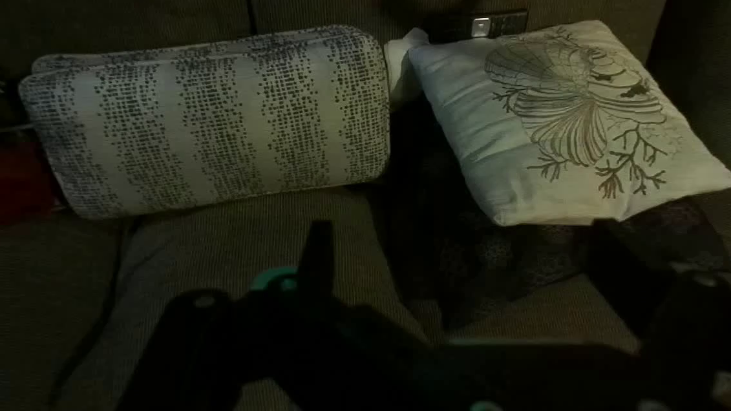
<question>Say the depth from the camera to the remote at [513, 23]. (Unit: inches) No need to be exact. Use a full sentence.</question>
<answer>The remote at [513, 23] is at a depth of 36 in.</answer>
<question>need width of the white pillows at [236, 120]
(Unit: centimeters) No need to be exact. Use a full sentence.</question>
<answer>The white pillows at [236, 120] is approximately 28 cm in width.</answer>
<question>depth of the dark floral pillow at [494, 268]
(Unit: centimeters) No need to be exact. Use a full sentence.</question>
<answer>The dark floral pillow at [494, 268] is at a depth of 77 cm.</answer>
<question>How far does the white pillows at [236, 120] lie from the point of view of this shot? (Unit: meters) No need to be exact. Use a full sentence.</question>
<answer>Relative to the camera, the white pillows at [236, 120] sits at a depth of 0.76 m.</answer>
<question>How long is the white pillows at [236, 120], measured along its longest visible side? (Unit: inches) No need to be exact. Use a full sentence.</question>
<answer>The span of the white pillows at [236, 120] along its longest direction is 22 in.</answer>
